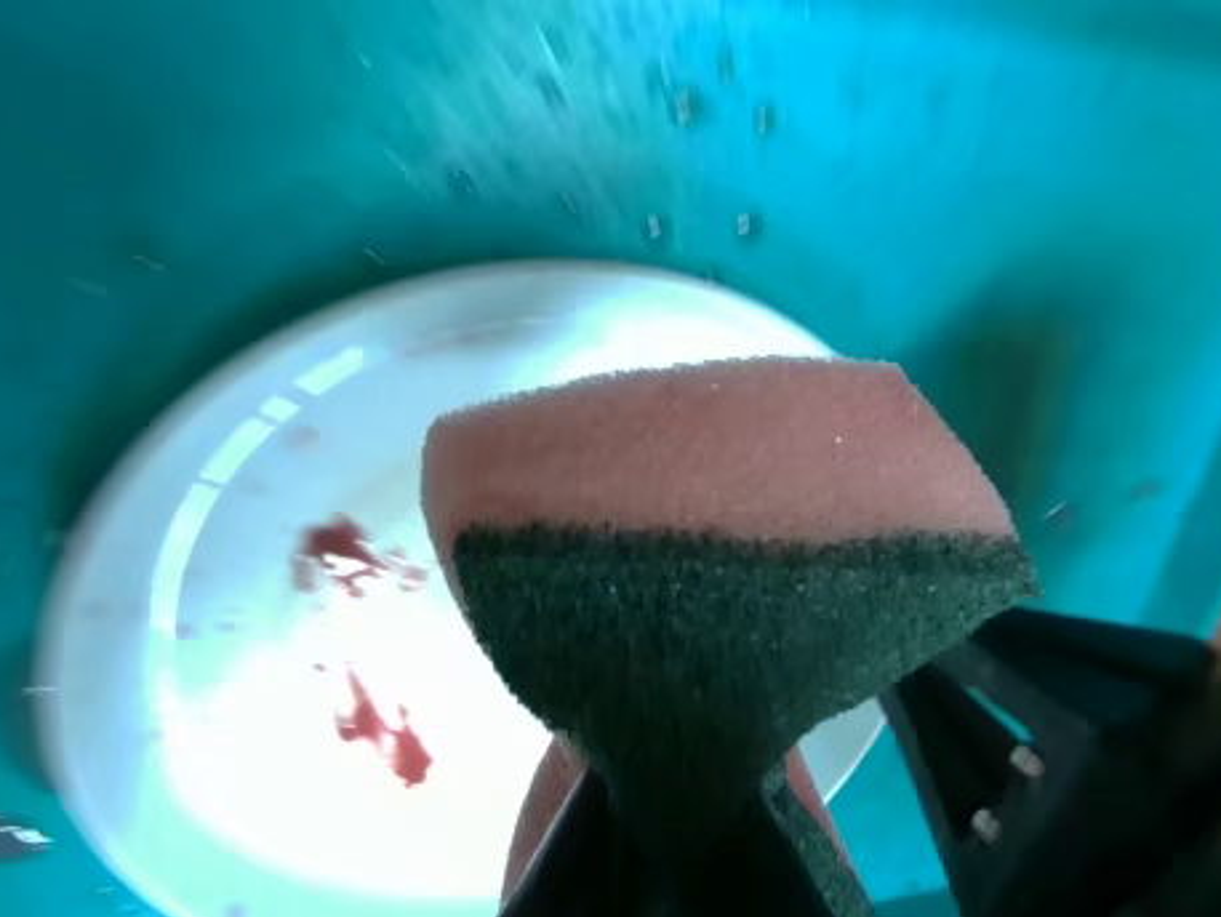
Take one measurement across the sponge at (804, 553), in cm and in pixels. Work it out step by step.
Physical span ≈ 4.7 cm
Edges: (569, 737), (954, 437)
Span in the image = √((954 − 569)² + (737 − 437)²) = 488 px
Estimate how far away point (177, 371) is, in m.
0.159
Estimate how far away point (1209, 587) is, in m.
0.272
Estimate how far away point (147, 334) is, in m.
0.155
